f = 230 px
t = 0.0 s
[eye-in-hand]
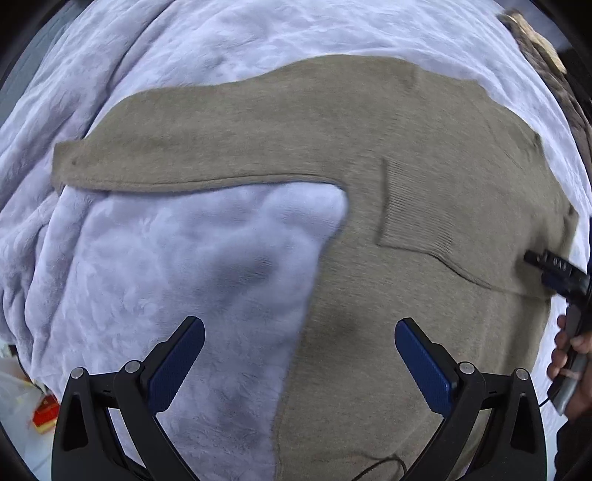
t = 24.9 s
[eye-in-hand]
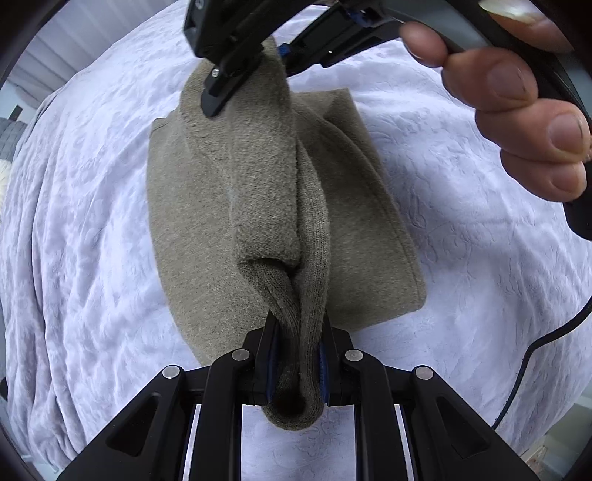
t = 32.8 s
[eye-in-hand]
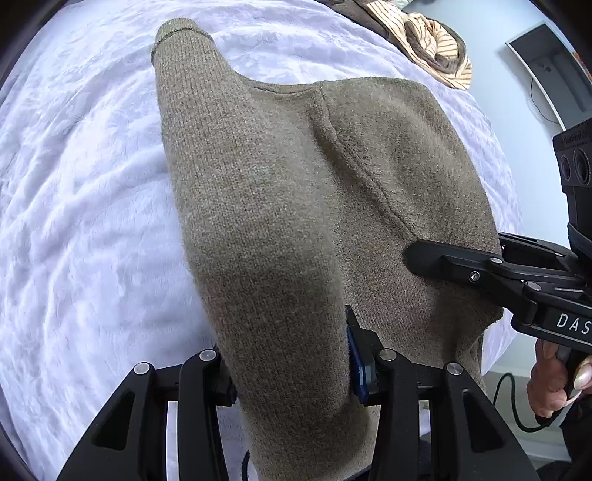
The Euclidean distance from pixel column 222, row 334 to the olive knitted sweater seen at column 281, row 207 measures 0.05 metres.
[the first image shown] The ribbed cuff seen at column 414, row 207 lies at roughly 0.17 metres from the camera.
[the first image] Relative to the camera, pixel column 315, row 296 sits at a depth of 0.17 metres.
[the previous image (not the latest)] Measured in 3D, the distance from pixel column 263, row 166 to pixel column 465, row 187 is 0.23 metres.
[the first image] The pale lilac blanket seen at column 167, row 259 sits 0.17 metres from the camera.
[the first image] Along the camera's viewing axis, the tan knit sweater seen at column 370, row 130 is 0.17 metres out.
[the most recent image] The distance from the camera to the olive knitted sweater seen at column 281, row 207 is 0.07 metres.
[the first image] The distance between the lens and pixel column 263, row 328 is 0.17 metres.
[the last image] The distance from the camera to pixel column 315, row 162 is 0.18 metres.
